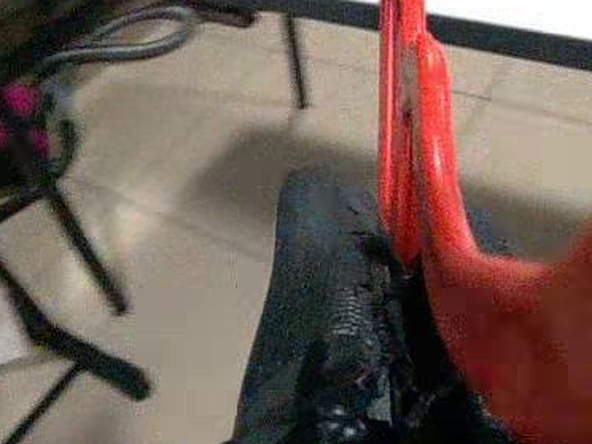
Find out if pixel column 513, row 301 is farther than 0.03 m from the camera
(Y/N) Y
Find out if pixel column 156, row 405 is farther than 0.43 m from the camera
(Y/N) Y
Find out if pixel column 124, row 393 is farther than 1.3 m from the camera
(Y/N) N
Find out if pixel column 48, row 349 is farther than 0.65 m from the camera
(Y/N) Y
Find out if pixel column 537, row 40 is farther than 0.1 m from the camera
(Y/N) Y
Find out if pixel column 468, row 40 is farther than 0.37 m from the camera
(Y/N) N
